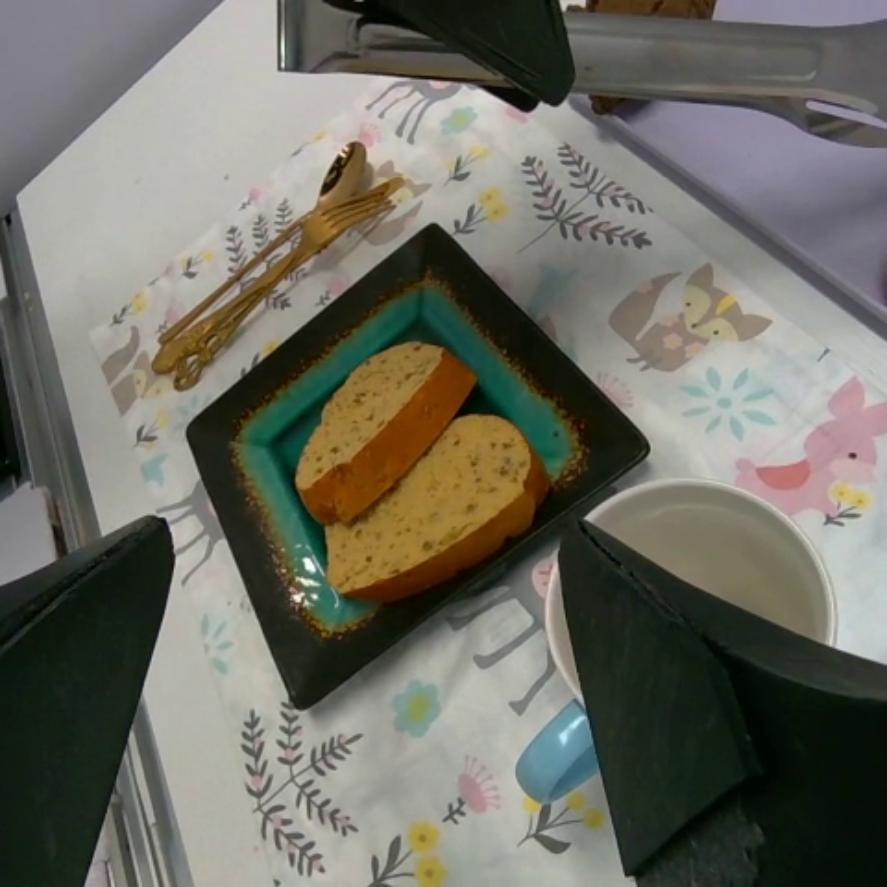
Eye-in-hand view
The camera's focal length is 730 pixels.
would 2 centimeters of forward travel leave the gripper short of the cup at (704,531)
yep

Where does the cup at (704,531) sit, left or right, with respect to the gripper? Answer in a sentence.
In this image, the cup at (704,531) sits on the gripper's right.

